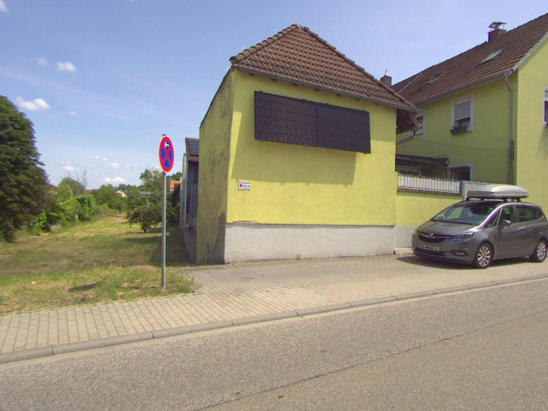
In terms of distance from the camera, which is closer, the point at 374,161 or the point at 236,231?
the point at 236,231

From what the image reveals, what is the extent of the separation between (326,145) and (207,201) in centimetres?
409

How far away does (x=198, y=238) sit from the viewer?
14.7m

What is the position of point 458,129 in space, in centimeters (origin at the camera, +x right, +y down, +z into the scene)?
(776, -306, 1618)

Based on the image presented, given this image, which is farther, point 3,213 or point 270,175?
point 3,213

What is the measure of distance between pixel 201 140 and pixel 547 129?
13.3 m

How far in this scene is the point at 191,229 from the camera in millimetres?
20182

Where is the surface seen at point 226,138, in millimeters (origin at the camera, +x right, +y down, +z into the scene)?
(-1095, -1484, 8914)

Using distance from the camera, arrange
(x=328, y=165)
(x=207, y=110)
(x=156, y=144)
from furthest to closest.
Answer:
(x=207, y=110) > (x=328, y=165) > (x=156, y=144)

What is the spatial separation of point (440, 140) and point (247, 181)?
11.6 meters

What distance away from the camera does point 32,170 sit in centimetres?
3326

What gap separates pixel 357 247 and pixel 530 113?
30.3ft

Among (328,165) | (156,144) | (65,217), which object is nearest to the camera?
(156,144)

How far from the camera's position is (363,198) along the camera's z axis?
10.7m

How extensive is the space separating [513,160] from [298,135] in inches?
359

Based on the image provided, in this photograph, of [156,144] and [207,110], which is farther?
[207,110]

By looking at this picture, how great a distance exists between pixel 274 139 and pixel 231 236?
2.51 metres

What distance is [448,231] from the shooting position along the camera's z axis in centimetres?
944

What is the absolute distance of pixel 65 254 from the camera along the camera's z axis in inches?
968

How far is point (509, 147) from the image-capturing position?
45.7ft

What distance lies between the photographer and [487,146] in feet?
48.8

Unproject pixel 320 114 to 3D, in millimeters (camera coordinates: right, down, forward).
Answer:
(1192, -2243, 9850)

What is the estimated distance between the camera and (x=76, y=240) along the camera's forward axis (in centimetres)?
3361
